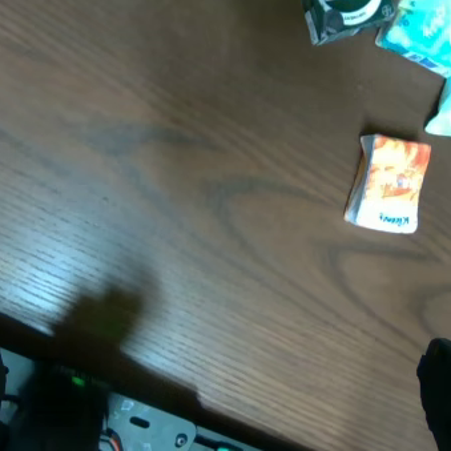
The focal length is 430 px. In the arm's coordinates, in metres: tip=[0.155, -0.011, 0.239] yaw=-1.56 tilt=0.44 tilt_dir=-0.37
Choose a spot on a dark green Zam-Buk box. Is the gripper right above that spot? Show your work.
Dark green Zam-Buk box: at (347, 7)
Spot straight below the gripper: (152, 238)
Error right in the picture ≈ 0.148 m
Error up in the picture ≈ 0.178 m
Picture right, in the arm's axes = (cos(yaw), sin(yaw)) = (cos(-1.56), sin(-1.56)) = (0.011, -1.000)
Picture up, in the arm's axes = (-sin(yaw), cos(yaw)) = (1.000, 0.011)
Move = error right × picture right + error up × picture up = 0.148 × (0.011, -1.000) + 0.178 × (1.000, 0.011) = (0.180, -0.146) m
Goal = tip + move = (0.155, -0.011) + (0.180, -0.146) = (0.335, -0.157) m
Length of the move = √(0.180² + (-0.146)²) = 0.232 m
Lined up (within 0.02 m)? 0.232 ≥ 0.02, so no
